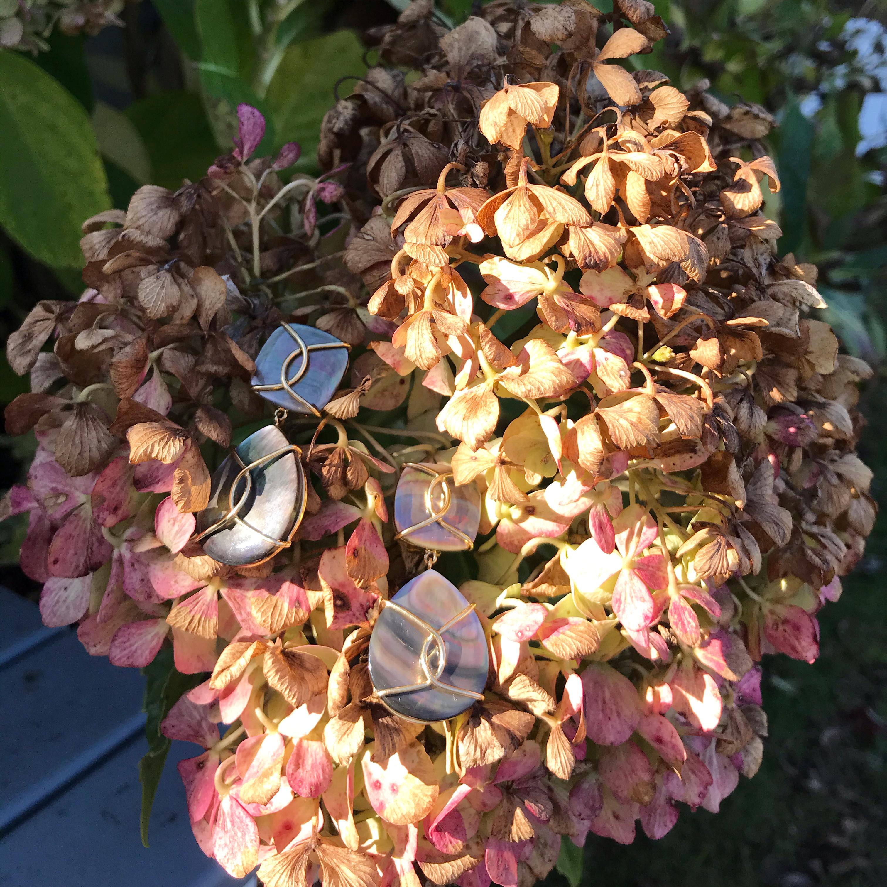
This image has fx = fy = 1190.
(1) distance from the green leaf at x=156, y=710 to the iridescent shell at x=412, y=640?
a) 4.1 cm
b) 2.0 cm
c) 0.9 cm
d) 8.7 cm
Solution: d
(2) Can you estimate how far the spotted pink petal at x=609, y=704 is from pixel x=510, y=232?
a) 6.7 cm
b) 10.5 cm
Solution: b
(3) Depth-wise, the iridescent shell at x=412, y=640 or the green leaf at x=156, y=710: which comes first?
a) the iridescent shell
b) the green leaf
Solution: a
